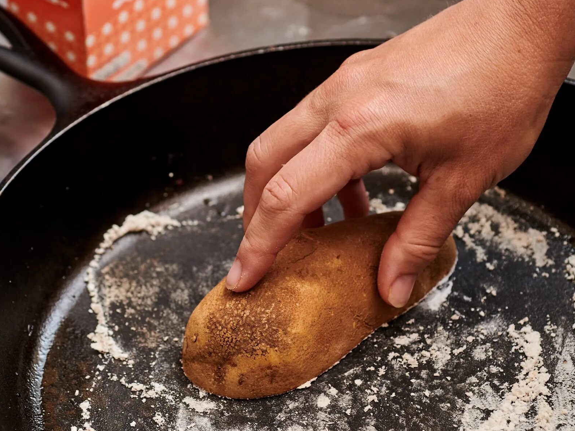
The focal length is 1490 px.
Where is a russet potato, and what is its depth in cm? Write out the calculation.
Position in the image: (299, 310)
Edge pixels: (188, 375), (451, 238)
Size in the image = √((451 - 188)² + (375 - 238)²) = 297 px
Physical size ≈ 11.4 cm
Distance = focal length · physical size / size in the image = 1490 · 11.4 / 297 = 57.2 cm
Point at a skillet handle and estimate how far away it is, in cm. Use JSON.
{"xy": [21, 56], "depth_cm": 64.7}
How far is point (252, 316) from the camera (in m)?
0.56
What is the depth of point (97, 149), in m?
0.63
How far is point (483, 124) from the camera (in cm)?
53.0
